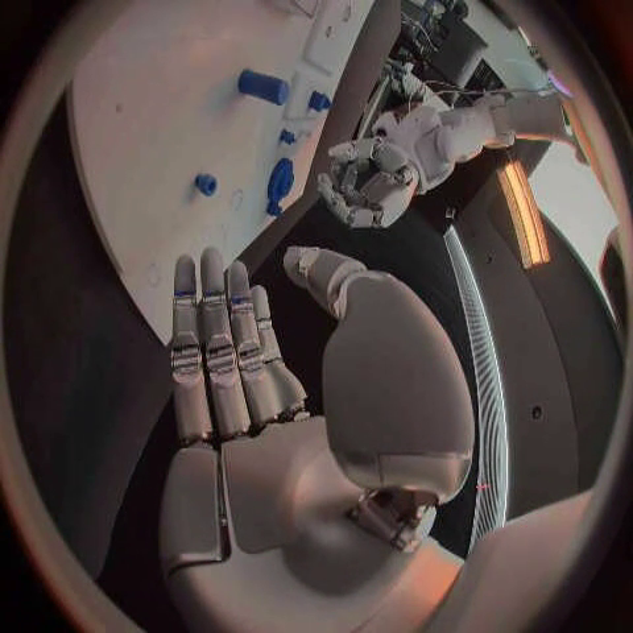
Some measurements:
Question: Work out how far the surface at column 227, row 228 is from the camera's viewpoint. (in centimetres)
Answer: 19.6 centimetres

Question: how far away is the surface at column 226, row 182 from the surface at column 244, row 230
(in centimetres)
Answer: 9.3 centimetres

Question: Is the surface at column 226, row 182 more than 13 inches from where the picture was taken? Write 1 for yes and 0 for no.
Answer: 0

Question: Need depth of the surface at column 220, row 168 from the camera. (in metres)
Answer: 0.128 metres

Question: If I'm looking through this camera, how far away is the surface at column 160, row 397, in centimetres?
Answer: 19.4 centimetres

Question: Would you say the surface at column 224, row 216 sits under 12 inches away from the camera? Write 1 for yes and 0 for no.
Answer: 1

